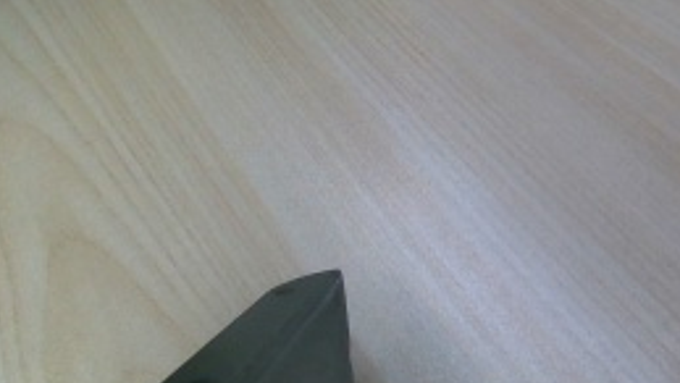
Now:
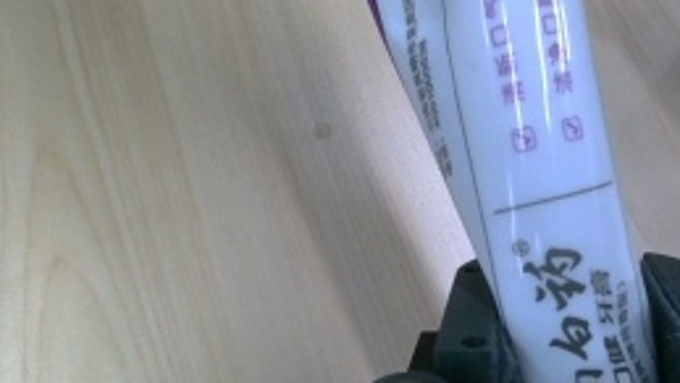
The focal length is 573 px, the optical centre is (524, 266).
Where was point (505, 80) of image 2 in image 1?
out of view
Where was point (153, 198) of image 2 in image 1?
[101, 45]
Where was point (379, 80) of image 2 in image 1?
out of view
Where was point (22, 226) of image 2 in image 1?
out of view
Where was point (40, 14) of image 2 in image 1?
out of view
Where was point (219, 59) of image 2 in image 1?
out of view
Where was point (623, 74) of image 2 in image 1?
out of view
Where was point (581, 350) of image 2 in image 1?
out of view
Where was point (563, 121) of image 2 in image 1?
out of view
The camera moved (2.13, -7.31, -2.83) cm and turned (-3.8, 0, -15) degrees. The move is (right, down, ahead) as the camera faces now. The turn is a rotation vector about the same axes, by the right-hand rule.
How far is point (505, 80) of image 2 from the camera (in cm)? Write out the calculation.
In image 1: out of view, so can't triangulate
Depth ≈ 6.7 cm
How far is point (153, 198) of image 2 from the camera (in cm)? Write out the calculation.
In image 1: (101, 45)
Lens distortion: small
With the camera's turn undone = (101, 45) rotated by (3.8, 0, 15) degrees = (165, -107)
Shift in y = -107 - 198 = -305 px
Pixels from centre = -107 - 266 = -373 px
Depth = (focal length * move down - pixels from centre * move ahead) / shift = (573 * (-7.31) - (-373) * (-2.83)) / (-305) = (-4188.63 - 1055.59) / (-305) = -5244.22 / (-305) = 17.2 cm
